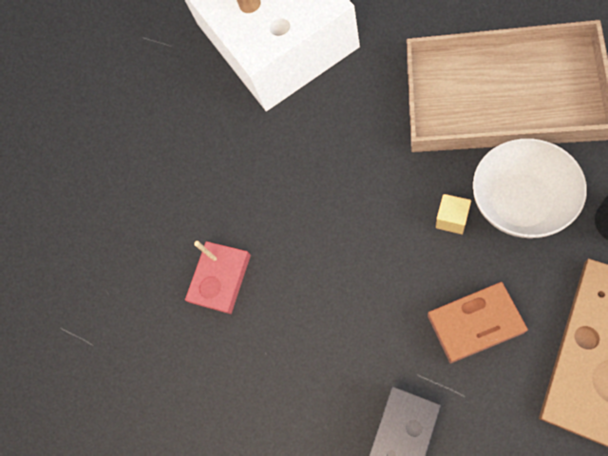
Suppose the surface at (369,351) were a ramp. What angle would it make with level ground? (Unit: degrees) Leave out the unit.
0
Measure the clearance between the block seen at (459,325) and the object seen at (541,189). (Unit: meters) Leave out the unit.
0.05
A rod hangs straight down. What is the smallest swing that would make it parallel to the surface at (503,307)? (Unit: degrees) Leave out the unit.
90
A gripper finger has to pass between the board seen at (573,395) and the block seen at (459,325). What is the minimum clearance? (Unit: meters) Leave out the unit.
0.03
